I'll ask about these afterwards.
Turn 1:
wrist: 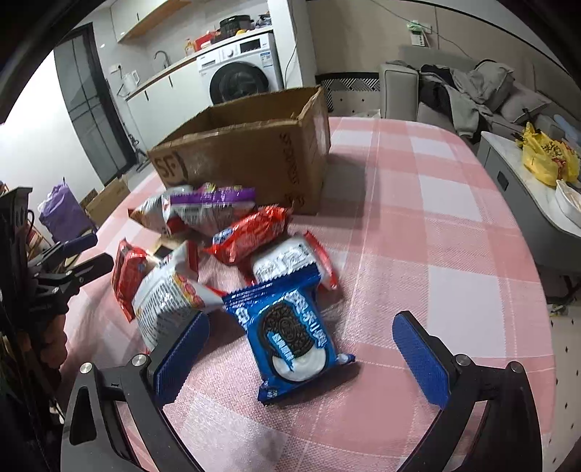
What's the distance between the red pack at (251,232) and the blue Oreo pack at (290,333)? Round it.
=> 10 cm
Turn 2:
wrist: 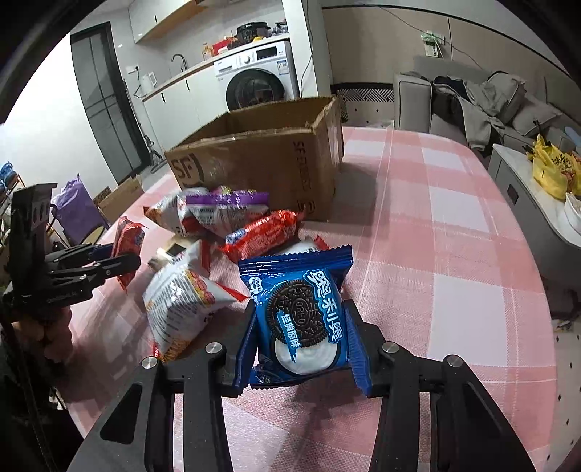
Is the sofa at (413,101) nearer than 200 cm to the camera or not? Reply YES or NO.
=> YES
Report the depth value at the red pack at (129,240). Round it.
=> 21 cm
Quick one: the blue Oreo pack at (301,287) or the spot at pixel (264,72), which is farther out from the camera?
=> the spot at pixel (264,72)
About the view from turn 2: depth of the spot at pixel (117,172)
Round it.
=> 212 cm
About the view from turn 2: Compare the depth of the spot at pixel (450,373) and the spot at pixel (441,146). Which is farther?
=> the spot at pixel (441,146)
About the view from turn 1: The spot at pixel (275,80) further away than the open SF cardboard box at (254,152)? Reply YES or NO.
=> YES
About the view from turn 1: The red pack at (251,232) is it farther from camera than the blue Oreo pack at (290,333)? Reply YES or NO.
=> YES
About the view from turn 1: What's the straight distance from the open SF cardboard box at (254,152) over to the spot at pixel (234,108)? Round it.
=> 22 cm
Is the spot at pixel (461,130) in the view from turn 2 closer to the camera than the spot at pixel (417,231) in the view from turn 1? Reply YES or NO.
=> NO
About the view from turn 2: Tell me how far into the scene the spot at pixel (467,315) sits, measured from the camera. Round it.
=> 17 cm
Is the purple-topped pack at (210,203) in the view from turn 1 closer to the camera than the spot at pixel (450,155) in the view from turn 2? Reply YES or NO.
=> YES
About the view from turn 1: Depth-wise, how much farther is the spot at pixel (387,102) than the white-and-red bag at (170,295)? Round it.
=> 105 cm
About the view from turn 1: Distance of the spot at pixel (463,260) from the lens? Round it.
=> 20 cm
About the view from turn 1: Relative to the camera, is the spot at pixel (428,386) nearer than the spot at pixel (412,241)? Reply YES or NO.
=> YES
